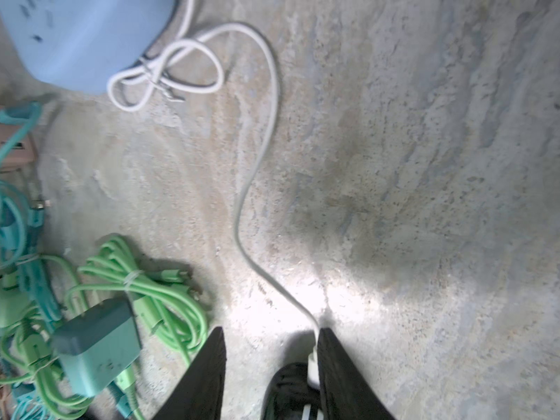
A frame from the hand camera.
The real-world distance between the point at (406,300) and the point at (301,209) is approximately 2.7 inches.
The real-world distance between the point at (330,318) and the point at (376,382) is approximately 1.6 inches.
The real-world distance between the point at (315,322) and the point at (44,164) is approximately 9.5 inches.
The camera sees the point at (330,318) at a depth of 5.4 inches.
The camera is separated from the point at (376,382) by 5.4 inches.
The camera's distance to the point at (44,164) comes out to 7.3 inches.
Of the point at (419,276) and the point at (315,322), the one with the larger depth is the point at (315,322).
The range from the camera to the point at (406,300) is 4.9 inches.
